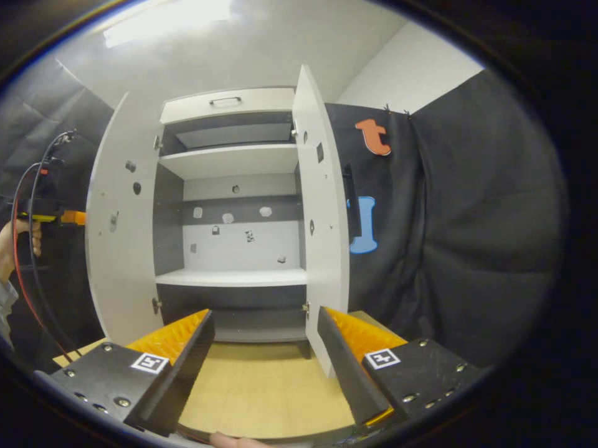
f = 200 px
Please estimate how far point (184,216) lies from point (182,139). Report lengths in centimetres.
37.4 cm
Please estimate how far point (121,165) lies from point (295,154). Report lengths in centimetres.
51.8 cm
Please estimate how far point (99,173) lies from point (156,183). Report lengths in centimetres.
27.3 cm
